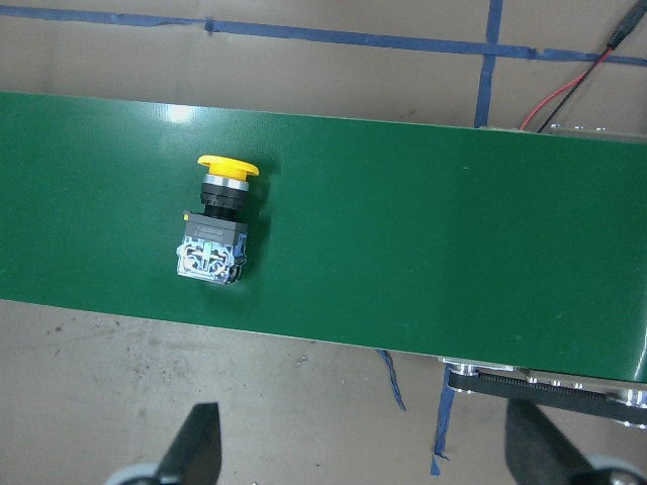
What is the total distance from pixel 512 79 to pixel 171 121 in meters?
0.266

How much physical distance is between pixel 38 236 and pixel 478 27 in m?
0.374

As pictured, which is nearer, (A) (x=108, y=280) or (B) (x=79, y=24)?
(A) (x=108, y=280)

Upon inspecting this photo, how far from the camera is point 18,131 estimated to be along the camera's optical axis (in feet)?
1.119

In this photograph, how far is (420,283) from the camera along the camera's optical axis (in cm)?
30.9

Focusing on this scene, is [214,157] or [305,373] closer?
[214,157]

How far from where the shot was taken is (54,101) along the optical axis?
0.338 m

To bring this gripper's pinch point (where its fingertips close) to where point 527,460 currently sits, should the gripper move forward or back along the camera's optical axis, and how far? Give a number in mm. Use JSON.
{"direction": "back", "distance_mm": 31}

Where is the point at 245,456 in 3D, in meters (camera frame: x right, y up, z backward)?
(-0.066, -0.175, -0.385)

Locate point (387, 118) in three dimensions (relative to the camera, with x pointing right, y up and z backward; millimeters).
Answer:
(51, 102, -385)

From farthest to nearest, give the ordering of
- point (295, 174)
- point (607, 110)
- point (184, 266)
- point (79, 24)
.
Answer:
point (79, 24), point (607, 110), point (295, 174), point (184, 266)

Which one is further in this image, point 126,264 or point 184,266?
point 126,264

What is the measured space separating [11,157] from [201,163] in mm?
147

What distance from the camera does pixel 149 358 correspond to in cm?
39.6

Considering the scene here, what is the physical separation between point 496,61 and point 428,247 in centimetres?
18.0

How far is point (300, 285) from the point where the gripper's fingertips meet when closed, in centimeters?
16.1

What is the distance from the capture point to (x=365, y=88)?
0.388 metres

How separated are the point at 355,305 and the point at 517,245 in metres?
0.112

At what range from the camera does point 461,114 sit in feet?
1.246

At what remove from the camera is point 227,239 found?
298 millimetres

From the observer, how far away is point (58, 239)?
335mm

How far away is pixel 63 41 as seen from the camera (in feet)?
1.364

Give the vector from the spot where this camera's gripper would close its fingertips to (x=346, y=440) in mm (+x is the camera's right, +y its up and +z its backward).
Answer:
(5, -101, -218)

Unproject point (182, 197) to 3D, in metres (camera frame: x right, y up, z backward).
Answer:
(-0.100, 0.031, -0.328)

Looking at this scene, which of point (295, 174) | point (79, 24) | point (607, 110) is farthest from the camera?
point (79, 24)

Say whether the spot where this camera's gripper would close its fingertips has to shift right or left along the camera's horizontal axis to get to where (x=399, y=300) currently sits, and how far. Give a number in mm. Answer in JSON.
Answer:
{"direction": "right", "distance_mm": 37}

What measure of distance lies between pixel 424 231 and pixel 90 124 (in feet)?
0.809
